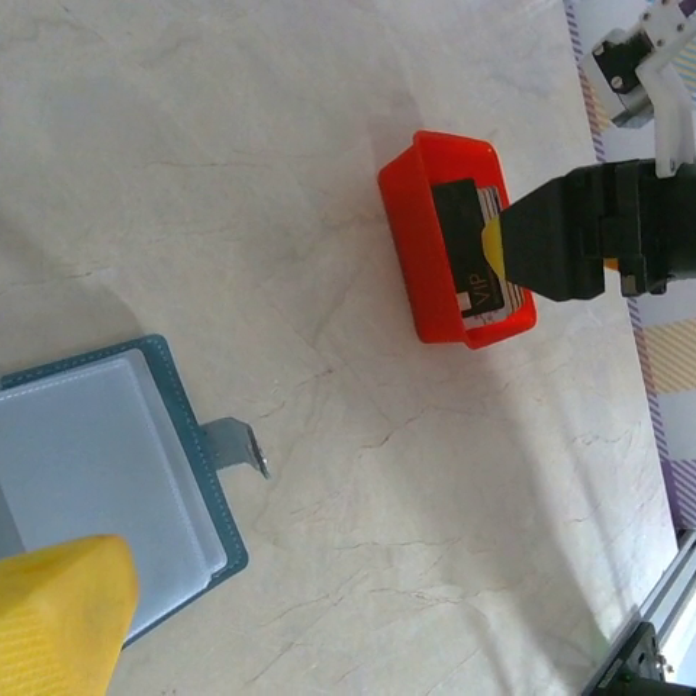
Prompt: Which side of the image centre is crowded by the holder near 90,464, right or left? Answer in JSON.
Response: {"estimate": "left"}

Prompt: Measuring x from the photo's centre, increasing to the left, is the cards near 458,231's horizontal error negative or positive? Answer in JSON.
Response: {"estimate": "negative"}

